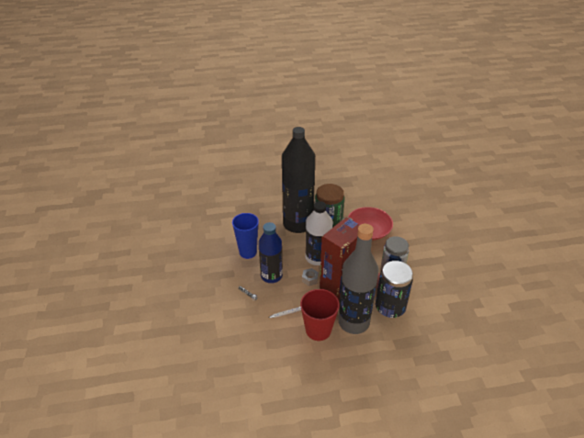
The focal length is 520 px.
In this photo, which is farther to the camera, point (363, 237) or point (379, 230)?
point (379, 230)

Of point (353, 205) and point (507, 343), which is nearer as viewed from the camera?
point (507, 343)

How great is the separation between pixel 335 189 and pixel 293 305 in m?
0.338

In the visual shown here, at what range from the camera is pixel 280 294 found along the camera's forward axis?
129.2 cm

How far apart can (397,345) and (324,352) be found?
167mm

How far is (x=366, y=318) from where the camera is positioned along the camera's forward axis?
3.848 ft

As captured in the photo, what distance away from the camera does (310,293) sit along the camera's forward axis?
1.176 meters

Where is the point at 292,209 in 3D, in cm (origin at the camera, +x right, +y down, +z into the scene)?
(0.1, -2.5, 139.9)

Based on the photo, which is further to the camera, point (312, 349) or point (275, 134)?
point (275, 134)

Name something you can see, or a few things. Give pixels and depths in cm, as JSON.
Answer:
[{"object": "bottle", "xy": [270, 254], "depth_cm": 124.7}, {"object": "cup", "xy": [246, 236], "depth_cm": 131.4}]

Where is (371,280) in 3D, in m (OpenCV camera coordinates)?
(0.166, 0.129, 1.083)

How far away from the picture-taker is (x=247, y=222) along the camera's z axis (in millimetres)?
1364

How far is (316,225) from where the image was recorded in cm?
127.7

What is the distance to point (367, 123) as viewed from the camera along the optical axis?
6.160 ft

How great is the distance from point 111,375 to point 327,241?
0.556m

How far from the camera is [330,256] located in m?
1.198

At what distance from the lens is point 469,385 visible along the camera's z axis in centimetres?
110.5

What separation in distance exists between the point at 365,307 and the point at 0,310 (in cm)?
87.9
